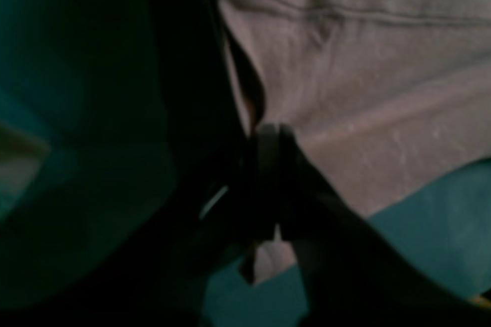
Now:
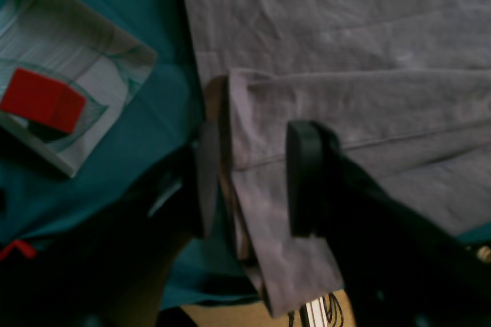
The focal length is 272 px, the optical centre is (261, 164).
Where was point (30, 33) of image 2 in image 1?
out of view
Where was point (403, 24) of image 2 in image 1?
[446, 84]
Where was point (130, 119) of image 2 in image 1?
[6, 266]
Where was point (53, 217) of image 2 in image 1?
out of view
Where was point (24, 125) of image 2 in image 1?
out of view
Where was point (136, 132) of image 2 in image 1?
[24, 287]
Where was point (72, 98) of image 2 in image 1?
out of view
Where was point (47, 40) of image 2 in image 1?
out of view
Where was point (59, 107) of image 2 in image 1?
out of view
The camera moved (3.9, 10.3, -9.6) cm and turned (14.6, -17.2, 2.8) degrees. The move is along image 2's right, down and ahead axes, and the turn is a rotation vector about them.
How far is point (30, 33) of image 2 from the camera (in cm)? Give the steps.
In image 1: out of view, so can't triangulate
Estimated depth ≈ 19.8 cm
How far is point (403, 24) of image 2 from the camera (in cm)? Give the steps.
In image 1: (446, 84)
Lens distortion: small
Corrected for the turn = (446, 84) rotated by (-14.6, 17.2, -2.8) degrees = (581, 130)
Shift in x = 581 - 403 = 178 px
Pixels from centre = 581 - 261 = 320 px
Depth = (focal length · move right - pixels from centre · move ahead) / shift = (272 · 3.9 - 320 · (-9.6)) / 178 = (1060.8 - (-3072)) / 178 = 4132.8 / 178 = 23.2 cm
